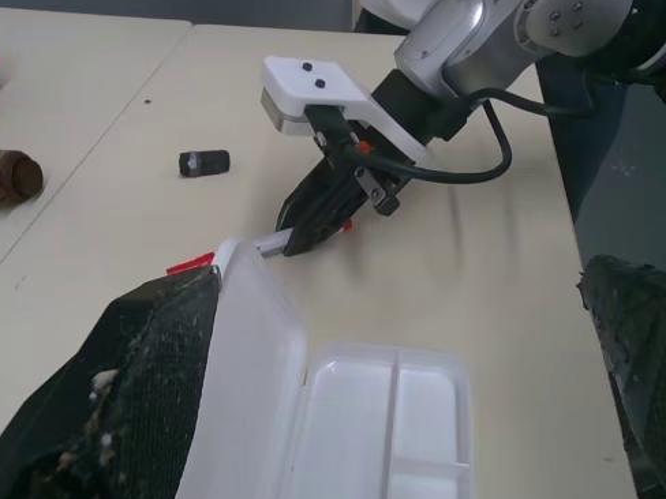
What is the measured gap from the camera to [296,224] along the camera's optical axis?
0.34m

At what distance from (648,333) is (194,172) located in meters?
0.36

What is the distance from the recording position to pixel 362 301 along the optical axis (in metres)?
0.32

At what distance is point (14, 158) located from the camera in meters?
0.39

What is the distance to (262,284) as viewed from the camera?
0.26 m

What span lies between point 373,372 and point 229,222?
15.0cm

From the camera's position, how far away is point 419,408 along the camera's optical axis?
0.27 m

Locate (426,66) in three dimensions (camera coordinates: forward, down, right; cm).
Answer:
(29.6, -10.3, 5.2)

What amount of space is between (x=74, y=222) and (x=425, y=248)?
238 mm

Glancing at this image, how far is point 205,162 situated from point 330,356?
19.0cm

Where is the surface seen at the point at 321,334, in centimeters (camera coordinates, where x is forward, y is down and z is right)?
(30.0, 4.7, -0.6)

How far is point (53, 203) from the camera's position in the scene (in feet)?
1.28

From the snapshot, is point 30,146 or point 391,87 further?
point 30,146

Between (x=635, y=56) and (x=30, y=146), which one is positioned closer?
(x=635, y=56)

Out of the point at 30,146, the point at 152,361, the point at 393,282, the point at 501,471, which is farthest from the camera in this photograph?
the point at 30,146

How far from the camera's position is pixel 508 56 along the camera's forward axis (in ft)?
0.94

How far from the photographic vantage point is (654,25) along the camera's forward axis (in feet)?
0.93

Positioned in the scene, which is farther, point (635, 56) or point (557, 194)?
point (557, 194)

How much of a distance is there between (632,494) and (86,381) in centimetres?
26.6

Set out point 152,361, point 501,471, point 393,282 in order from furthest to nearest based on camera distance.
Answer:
point 393,282
point 501,471
point 152,361

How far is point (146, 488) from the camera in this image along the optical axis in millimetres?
68

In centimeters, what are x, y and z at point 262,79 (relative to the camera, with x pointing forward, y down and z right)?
(28.9, -9.2, -3.8)

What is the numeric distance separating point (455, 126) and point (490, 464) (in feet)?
0.62
